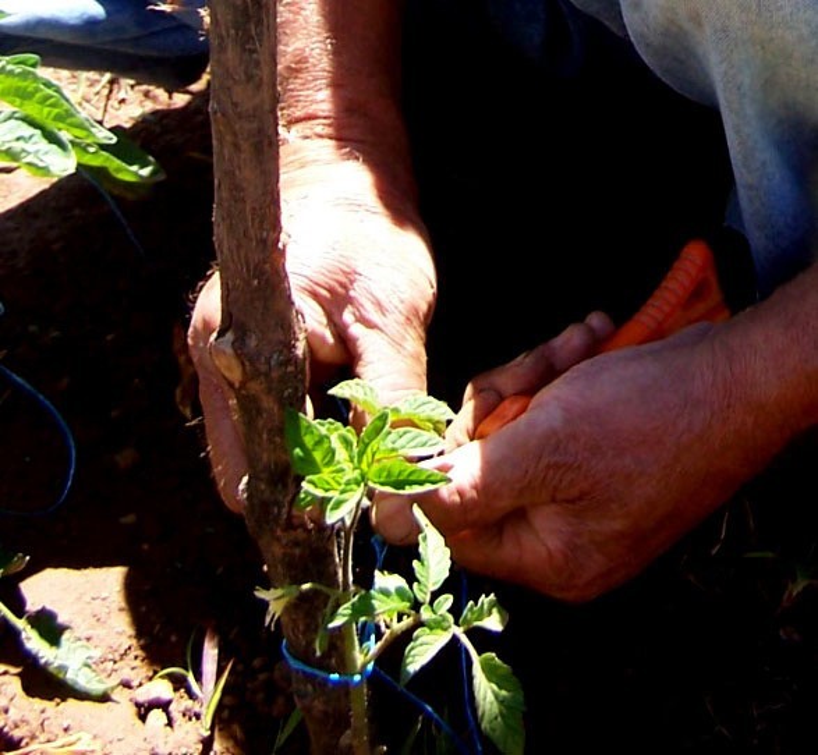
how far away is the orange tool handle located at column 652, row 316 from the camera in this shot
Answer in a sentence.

The camera is separated from the orange tool handle located at column 652, row 316 by 106.3 centimetres.

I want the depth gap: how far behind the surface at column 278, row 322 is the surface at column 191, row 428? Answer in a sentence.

The additional distance from the camera to the surface at column 191, row 428, beyond the surface at column 278, row 322, is 38.0 centimetres.

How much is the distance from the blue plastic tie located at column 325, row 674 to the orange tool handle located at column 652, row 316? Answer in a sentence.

The blue plastic tie located at column 325, row 674 and the orange tool handle located at column 652, row 316 are 24.7 centimetres apart.

